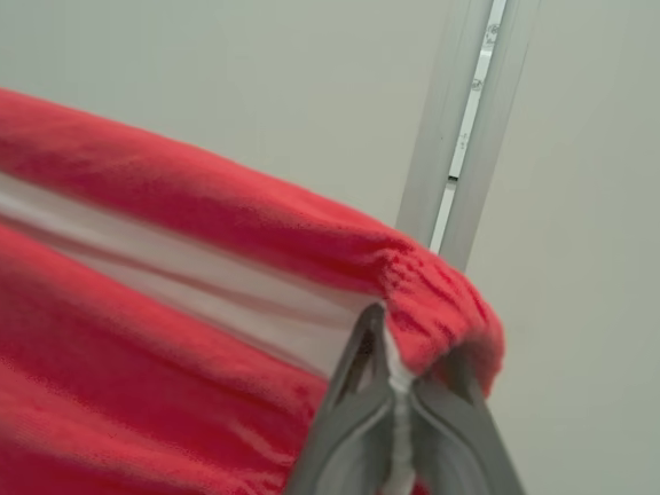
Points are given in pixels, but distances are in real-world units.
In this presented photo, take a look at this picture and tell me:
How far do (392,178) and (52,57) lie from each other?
0.495 metres

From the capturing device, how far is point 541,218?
1.742 feet

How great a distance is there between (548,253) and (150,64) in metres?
0.519

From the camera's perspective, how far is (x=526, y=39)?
1.745ft

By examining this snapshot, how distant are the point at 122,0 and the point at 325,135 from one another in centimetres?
32.6

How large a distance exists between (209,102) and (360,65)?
190 mm

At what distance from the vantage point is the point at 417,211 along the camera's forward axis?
0.593 metres

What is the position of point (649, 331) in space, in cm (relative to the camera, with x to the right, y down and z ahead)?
(29.1, 7.7, 48.8)

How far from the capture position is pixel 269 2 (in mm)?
649

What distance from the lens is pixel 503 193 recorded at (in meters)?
0.547

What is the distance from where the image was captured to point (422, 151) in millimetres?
587

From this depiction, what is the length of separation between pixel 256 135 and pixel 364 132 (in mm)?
131

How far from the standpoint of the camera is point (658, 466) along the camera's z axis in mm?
484

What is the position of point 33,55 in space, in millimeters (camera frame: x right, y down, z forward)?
(-390, -254, 790)

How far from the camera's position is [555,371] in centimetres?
51.6

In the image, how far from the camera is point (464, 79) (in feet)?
1.851

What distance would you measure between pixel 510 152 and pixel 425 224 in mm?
111

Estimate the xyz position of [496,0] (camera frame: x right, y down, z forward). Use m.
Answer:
(0.163, -0.240, 0.545)
